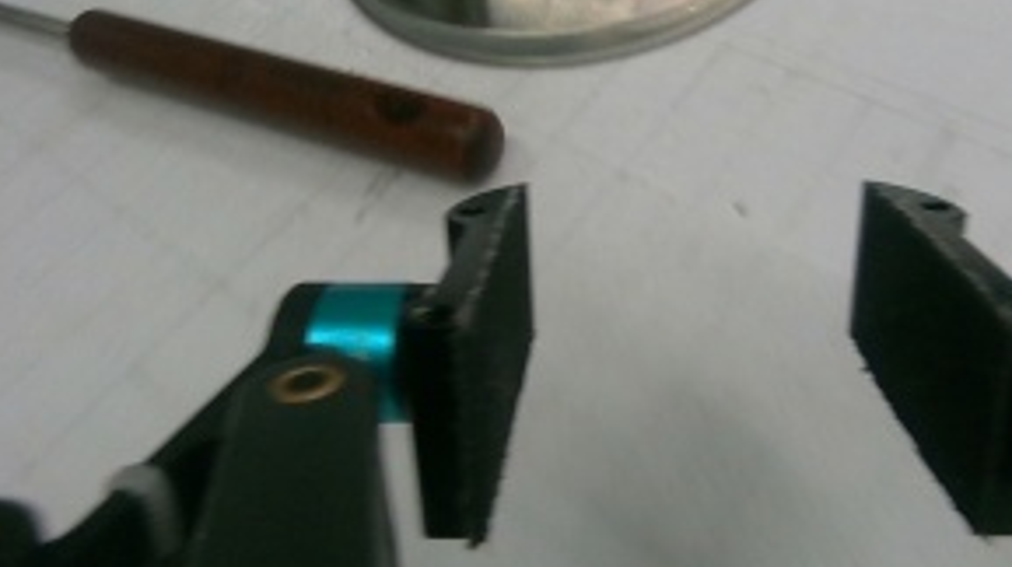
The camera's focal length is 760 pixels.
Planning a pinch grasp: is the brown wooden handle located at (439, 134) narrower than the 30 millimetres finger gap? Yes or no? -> Yes
